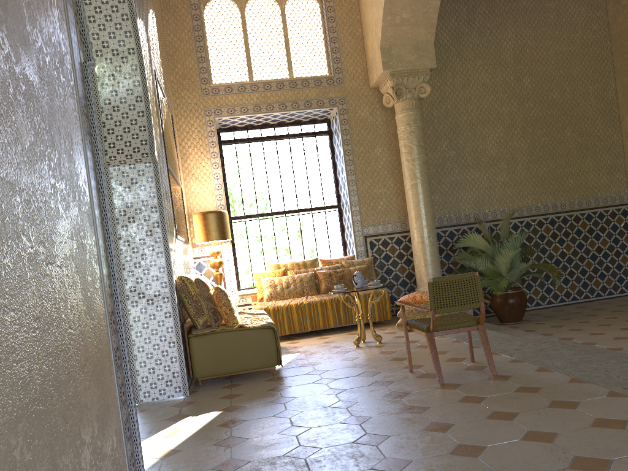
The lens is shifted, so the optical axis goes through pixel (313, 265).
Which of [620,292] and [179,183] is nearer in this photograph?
[179,183]

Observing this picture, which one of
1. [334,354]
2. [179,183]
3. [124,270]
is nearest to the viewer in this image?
[124,270]

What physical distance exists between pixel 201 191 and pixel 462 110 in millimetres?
6461

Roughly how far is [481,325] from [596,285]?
28.6 feet

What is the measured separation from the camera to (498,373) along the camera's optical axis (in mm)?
6308

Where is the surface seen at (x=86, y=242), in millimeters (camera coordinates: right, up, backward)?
(-1322, 135, -3151)

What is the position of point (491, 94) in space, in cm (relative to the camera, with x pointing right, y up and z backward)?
(429, 415, -1312)

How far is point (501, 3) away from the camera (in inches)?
518

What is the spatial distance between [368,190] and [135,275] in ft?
22.7

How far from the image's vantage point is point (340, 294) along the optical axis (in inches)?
455

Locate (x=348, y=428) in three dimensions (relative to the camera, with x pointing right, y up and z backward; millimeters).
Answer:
(313, -1502, -5000)

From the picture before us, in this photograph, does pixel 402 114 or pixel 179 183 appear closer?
pixel 179 183

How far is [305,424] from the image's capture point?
5.29 metres

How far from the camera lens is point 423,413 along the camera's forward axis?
5.18 meters

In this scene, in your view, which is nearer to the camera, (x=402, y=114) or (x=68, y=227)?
(x=68, y=227)

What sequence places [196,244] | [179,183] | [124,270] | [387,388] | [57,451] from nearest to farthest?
1. [57,451]
2. [387,388]
3. [124,270]
4. [179,183]
5. [196,244]

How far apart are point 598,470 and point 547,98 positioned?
11.9 metres

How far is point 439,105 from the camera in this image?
509 inches

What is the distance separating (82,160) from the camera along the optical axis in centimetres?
331

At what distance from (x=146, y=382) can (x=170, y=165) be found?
3849 millimetres

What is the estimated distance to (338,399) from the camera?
19.9 feet

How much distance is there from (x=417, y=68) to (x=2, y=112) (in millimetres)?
10805

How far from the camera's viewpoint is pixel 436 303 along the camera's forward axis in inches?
242
